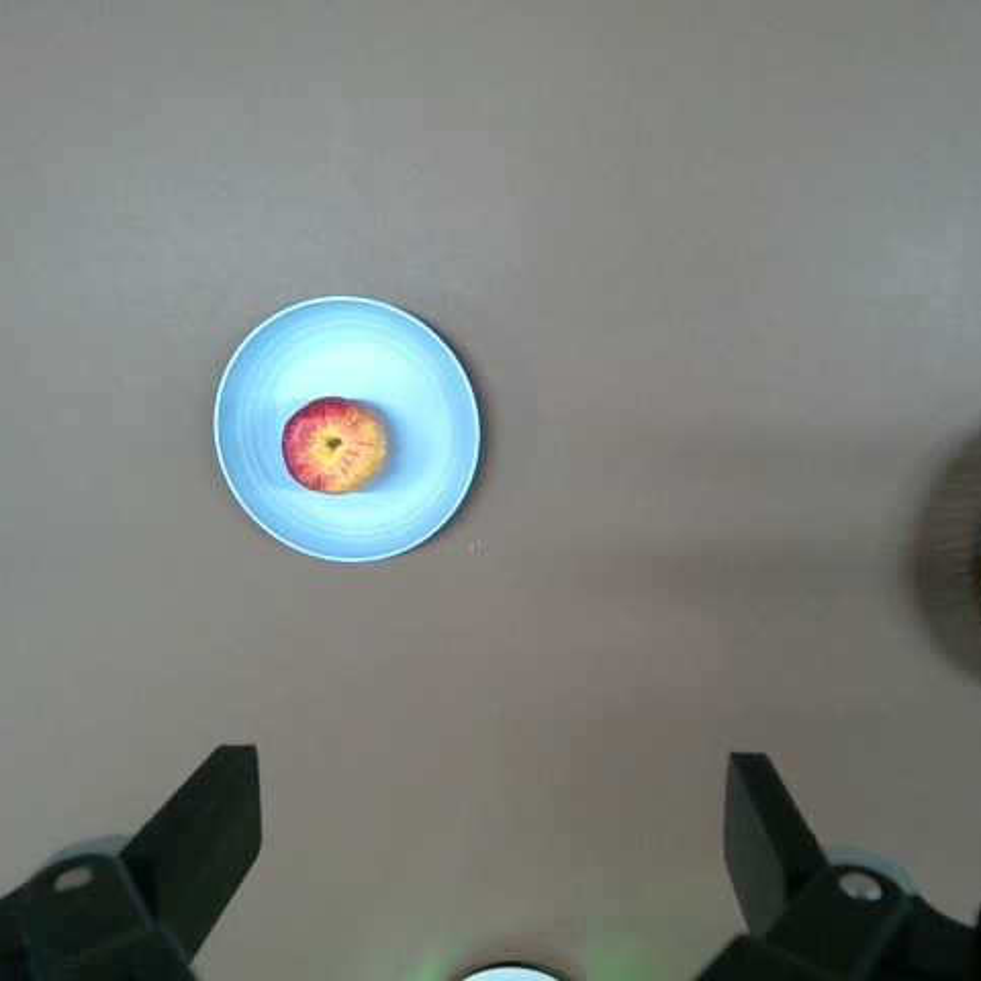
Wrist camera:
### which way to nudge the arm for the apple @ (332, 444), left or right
left

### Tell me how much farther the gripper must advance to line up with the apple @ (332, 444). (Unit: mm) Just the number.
396

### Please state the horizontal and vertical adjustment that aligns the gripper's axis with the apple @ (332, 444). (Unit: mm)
138 left / 66 up

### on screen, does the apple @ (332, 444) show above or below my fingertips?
above

